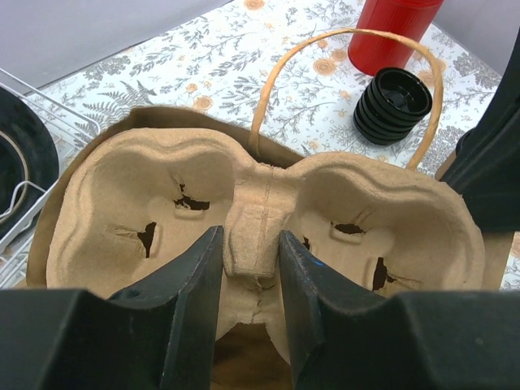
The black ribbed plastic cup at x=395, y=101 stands 9.0 centimetres high.
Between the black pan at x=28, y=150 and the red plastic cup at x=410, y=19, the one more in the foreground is the black pan.
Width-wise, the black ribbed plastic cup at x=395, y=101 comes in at 10.7 centimetres.
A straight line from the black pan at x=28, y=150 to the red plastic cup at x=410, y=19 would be 53.5 centimetres long.
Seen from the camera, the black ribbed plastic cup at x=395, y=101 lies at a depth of 45.0 centimetres.
